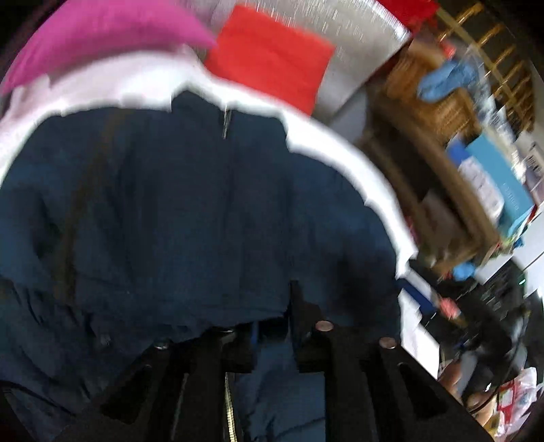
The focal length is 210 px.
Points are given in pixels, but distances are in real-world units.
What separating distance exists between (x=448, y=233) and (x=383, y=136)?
591mm

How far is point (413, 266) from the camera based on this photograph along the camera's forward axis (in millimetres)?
191

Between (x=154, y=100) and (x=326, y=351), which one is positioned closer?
(x=326, y=351)

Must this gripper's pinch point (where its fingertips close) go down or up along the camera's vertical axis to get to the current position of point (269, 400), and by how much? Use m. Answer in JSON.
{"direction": "down", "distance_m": 0.094}

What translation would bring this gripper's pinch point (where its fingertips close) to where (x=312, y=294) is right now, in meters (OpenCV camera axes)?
(0.037, 0.020, 0.048)

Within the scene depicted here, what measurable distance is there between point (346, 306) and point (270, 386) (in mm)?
108

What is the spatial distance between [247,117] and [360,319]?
0.903 feet

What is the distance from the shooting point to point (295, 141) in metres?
0.400

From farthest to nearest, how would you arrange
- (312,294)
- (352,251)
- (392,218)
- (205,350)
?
(392,218) → (352,251) → (312,294) → (205,350)

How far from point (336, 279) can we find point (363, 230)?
0.281ft

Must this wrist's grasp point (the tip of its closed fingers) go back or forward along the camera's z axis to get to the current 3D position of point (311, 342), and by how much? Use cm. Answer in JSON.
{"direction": "back", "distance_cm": 6.0}

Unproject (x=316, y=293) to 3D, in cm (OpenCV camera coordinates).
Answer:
(4.1, 5.5, 18.1)

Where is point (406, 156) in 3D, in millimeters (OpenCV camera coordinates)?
(654, -373, 803)

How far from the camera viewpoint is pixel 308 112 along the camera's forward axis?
59.7 centimetres

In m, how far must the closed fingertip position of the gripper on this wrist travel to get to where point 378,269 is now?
0.165

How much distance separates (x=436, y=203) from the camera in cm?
68.5

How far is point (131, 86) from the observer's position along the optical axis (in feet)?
0.745

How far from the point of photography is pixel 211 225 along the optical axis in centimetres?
12.5

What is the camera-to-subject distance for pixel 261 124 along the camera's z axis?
250mm

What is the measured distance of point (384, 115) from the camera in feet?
2.625

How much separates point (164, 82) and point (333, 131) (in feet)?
2.930

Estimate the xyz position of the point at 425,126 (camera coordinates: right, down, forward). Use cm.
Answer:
(51.2, -35.4, 48.4)

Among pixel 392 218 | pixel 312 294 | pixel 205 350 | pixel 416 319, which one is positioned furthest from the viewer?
pixel 392 218

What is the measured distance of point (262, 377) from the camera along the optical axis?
13.3 centimetres

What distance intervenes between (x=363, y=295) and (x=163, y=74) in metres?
0.465

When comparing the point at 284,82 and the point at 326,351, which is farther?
the point at 284,82
